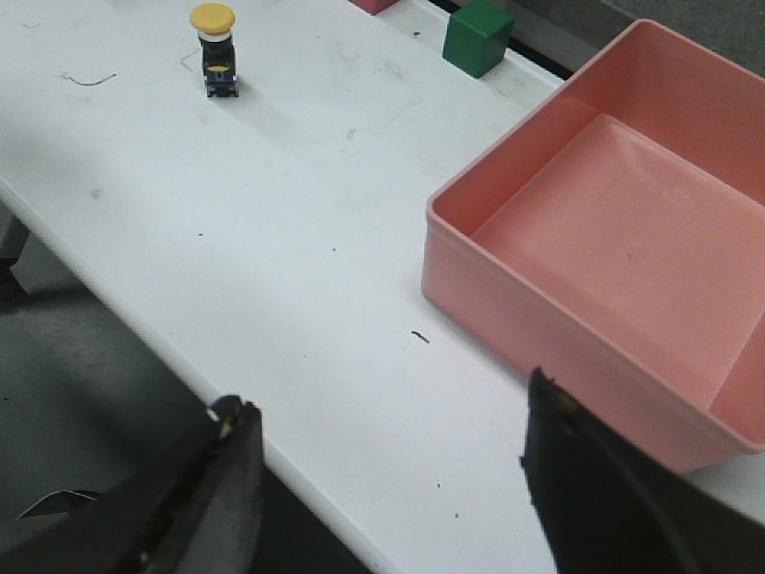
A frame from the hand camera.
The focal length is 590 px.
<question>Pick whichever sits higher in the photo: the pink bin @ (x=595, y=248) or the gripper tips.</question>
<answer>the pink bin @ (x=595, y=248)</answer>
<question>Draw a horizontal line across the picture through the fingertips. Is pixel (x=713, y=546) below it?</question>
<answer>yes</answer>
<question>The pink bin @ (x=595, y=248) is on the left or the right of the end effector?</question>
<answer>right</answer>
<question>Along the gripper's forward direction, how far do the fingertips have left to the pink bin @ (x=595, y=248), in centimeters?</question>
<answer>roughly 37.8 cm</answer>
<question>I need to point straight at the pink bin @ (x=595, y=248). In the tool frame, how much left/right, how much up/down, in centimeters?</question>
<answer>17.7 cm right, 8.4 cm down</answer>
